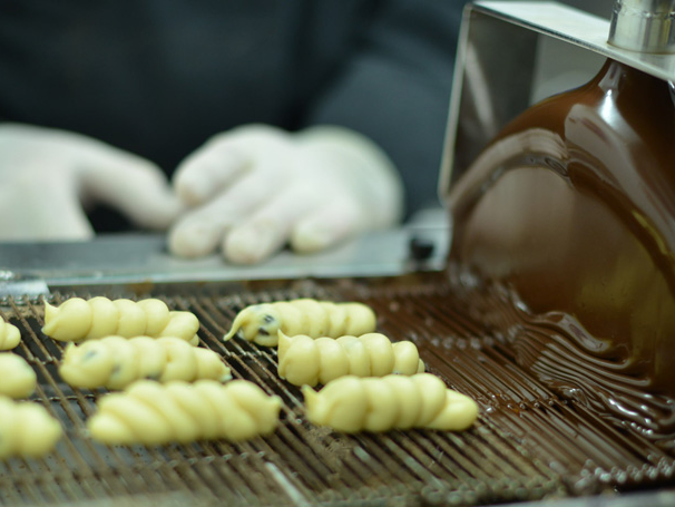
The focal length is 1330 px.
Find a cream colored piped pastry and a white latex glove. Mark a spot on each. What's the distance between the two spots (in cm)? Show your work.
Cream colored piped pastry: at (185, 413), depth ≈ 45.8 cm
White latex glove: at (40, 186), depth ≈ 75.9 cm
Offset across the image ≈ 14.9 cm
Depth offset = 75.9 - 45.8 = 30.1 cm
Distance = √(offset across the image² + depth offset²) = √(14.9² + 30.1²) = 33.6 cm
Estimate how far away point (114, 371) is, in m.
0.48
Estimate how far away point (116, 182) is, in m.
0.83
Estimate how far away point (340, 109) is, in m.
0.99
